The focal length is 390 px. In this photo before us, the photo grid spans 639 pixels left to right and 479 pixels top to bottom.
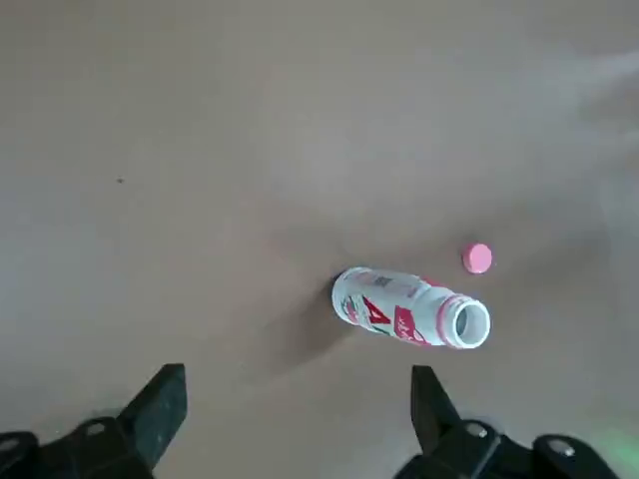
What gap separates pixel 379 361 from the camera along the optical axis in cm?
47.8

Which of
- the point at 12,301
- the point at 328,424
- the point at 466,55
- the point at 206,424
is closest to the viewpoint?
the point at 12,301

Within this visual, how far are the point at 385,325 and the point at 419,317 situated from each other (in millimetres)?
46

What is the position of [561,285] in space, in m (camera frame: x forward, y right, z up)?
(0.587, 0.367, -0.062)

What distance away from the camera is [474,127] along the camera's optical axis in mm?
529

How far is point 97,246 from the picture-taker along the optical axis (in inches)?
14.61

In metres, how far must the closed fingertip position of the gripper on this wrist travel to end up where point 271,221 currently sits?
0.289

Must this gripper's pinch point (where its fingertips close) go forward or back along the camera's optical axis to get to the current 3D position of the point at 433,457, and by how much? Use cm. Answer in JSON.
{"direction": "back", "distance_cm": 7.5}

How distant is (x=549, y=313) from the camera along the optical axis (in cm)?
57.9

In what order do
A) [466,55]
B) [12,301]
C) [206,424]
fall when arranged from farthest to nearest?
1. [466,55]
2. [206,424]
3. [12,301]

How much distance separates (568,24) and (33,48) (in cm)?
70.7

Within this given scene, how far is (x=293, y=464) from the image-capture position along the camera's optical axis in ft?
1.443

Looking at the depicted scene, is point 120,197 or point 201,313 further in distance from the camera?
point 201,313

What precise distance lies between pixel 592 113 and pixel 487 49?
0.222 metres

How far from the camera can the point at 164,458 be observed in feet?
1.287

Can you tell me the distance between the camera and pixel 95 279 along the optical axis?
14.60 inches

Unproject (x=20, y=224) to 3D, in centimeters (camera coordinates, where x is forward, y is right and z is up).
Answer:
(35.0, -27.4, 1.9)

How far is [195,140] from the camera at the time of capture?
40.2 cm

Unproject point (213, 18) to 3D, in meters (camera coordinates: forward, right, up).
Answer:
(0.408, -0.115, 0.241)

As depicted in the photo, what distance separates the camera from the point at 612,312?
62.8 cm

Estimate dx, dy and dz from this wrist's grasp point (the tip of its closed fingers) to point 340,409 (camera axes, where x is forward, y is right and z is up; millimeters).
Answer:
(305, 32, -146)

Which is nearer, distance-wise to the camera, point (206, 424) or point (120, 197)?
point (120, 197)

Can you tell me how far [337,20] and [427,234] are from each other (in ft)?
0.929

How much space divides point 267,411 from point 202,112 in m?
0.332

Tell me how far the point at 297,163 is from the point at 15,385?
0.346m

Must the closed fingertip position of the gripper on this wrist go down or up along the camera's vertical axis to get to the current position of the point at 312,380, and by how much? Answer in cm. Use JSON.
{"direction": "down", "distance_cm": 10.7}

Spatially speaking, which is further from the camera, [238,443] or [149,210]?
[238,443]
